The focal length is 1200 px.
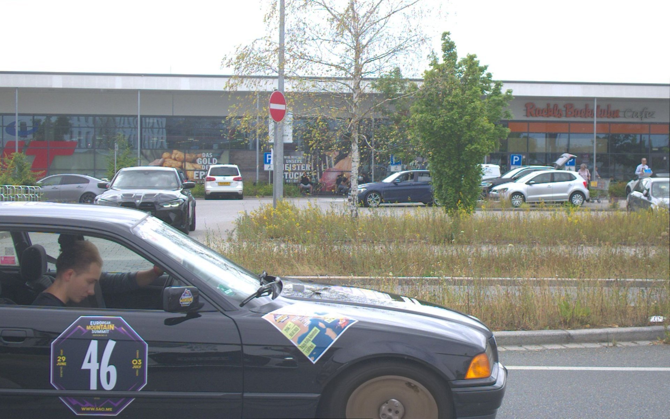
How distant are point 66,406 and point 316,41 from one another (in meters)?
18.6

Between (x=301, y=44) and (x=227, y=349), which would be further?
(x=301, y=44)

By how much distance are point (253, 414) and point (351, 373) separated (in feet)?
1.86

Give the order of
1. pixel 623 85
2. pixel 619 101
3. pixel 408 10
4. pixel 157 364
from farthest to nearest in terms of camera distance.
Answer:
pixel 619 101 → pixel 623 85 → pixel 408 10 → pixel 157 364

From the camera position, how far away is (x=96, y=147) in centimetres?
6813

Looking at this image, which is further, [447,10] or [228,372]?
[447,10]

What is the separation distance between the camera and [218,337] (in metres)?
5.72

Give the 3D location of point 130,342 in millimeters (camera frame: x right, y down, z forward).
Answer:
(-948, 641, 5611)

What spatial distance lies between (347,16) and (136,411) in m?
18.4

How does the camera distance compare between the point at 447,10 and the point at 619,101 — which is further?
the point at 619,101

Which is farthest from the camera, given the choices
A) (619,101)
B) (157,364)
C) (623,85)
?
(619,101)

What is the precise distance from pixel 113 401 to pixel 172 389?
0.92 feet

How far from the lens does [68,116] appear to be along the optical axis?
67883 mm

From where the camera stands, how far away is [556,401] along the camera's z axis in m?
7.95

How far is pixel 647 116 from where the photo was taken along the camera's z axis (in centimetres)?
7240

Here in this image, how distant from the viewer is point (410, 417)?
19.1 feet

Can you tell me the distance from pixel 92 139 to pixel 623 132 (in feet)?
104

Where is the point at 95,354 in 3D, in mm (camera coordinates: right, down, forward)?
(-1134, 705, 5707)

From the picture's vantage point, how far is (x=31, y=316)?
660cm

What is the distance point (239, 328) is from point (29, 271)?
1339 millimetres

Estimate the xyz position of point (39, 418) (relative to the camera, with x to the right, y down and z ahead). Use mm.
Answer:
(-1366, 985, 5572)

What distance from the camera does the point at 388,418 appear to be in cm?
591

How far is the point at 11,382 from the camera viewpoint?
556cm
